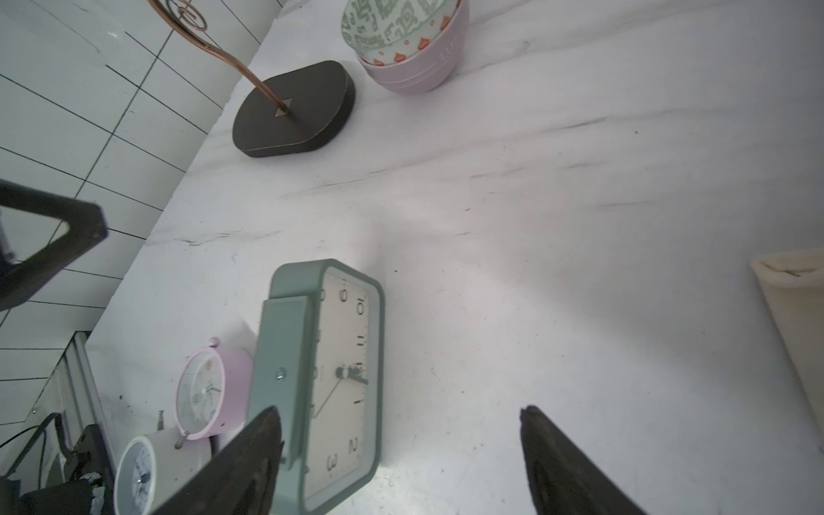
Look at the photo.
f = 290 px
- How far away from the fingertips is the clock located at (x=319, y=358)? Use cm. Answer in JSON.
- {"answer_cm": 10.3}
